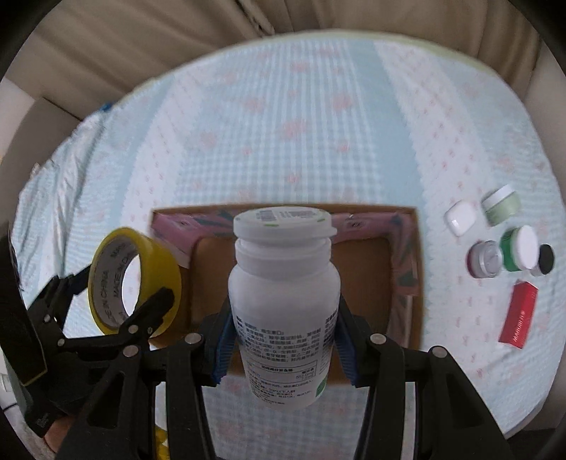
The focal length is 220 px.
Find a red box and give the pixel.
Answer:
(520,315)

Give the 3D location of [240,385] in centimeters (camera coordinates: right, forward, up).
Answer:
(-5.7, 24.5, -19.6)

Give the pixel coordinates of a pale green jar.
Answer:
(502, 203)

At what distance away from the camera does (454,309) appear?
0.202 metres

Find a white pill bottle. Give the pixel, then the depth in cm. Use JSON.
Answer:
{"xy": [283, 283], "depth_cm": 7.9}

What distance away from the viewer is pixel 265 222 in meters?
0.078

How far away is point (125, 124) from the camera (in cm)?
45.2

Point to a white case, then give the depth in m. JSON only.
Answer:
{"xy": [459, 216], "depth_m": 0.216}

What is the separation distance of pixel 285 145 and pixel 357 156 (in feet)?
0.347

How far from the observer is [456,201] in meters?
0.224

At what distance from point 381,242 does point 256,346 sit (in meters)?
0.208

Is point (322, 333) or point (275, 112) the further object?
point (275, 112)

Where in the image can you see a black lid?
[546,259]

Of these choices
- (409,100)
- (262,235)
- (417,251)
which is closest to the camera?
(262,235)

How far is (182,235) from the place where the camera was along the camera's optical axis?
269mm

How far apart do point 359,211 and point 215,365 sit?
160 millimetres

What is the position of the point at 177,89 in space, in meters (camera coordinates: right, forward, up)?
(-0.269, 0.412, 0.392)

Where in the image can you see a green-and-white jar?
(520, 248)

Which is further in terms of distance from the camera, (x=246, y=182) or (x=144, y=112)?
(x=144, y=112)

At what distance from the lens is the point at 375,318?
22.6 centimetres

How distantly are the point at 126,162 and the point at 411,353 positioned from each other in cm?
59.1

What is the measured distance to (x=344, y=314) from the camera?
0.094m

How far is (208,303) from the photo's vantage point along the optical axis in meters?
0.278
